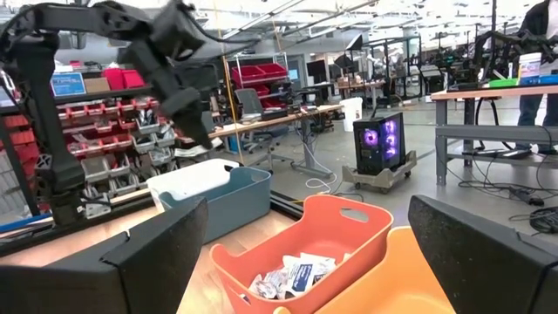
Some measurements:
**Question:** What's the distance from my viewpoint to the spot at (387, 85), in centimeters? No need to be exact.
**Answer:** 486 centimeters

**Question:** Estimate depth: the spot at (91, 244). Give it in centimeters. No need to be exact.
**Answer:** 58 centimeters

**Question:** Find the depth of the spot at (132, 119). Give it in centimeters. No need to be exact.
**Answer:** 191 centimeters

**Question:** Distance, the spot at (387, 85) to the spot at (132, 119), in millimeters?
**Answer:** 4224 millimeters

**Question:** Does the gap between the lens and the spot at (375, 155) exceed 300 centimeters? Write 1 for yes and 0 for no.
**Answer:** 0

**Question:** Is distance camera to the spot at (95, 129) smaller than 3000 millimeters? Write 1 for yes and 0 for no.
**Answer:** 1

